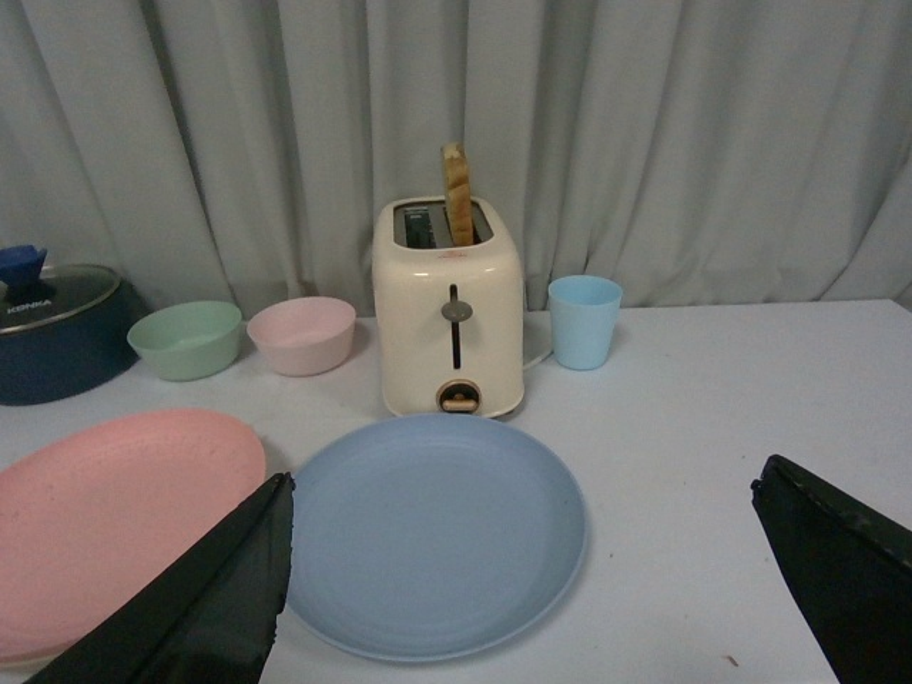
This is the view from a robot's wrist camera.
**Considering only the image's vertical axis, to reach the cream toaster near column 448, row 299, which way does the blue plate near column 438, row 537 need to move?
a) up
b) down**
a) up

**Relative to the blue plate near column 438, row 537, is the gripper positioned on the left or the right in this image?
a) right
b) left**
a) right

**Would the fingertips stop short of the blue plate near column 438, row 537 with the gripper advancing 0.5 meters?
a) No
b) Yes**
a) No

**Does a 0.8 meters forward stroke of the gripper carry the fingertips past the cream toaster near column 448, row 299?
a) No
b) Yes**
b) Yes

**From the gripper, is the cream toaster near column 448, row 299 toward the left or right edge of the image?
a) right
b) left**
b) left

